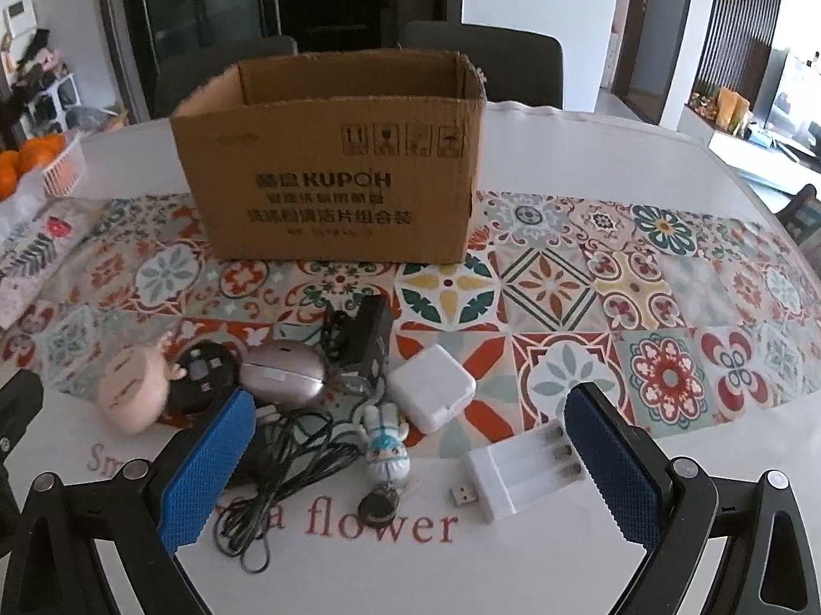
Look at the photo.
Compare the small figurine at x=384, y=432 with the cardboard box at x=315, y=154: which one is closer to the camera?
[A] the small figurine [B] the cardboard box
A
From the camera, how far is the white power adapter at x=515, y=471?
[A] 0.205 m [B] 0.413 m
A
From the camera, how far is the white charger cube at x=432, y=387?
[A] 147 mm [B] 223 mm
B
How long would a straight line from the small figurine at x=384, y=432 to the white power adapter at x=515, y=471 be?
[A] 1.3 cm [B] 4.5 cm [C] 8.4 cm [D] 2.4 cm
C
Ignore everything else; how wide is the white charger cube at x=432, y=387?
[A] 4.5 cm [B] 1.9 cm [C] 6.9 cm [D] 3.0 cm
A
